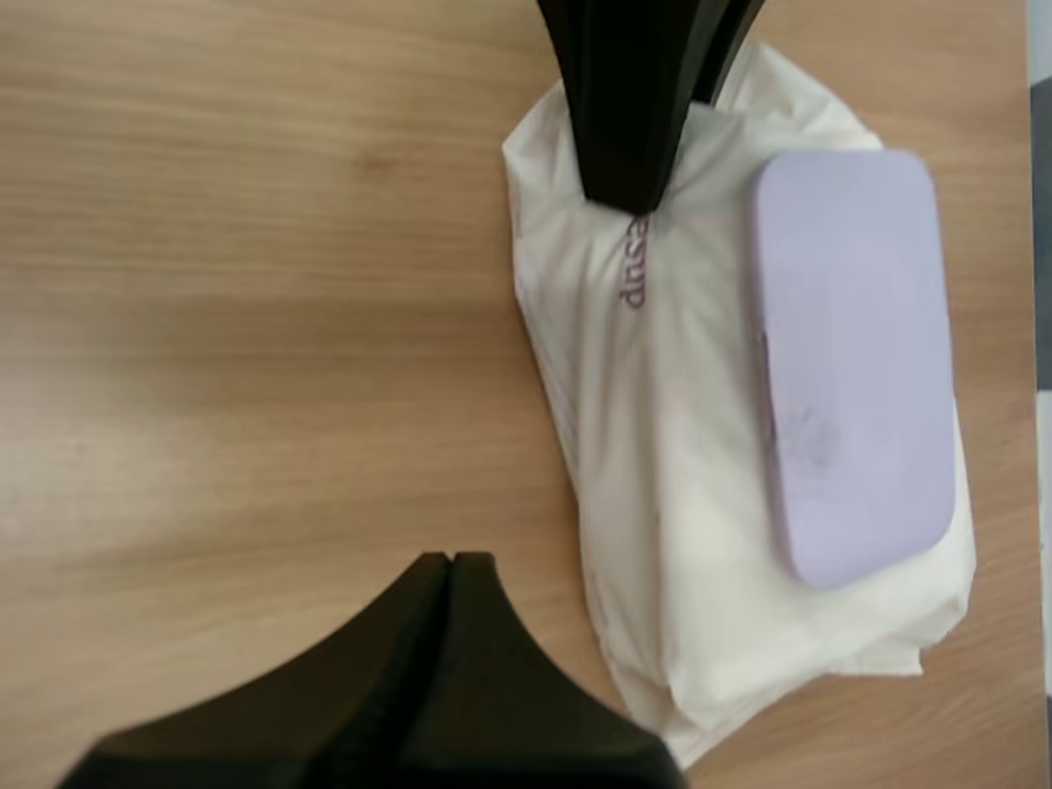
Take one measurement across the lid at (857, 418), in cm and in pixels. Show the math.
Actual size: about 11.6 cm
Edge pixels: (833, 150), (871, 572)
Size in the image = sqrt((871 - 833)^2 + (572 - 150)^2) = 424 px
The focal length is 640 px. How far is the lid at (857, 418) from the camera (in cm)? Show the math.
Depth = focal length * actual size / size in the image = 640 * 11.6 / 424 = 17.5 cm
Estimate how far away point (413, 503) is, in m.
0.206
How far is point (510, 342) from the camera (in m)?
0.217
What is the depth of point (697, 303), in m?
0.164
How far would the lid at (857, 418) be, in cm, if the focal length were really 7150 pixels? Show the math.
Depth = focal length * actual size / size in the image = 7150 * 11.6 / 424 = 195.6 cm
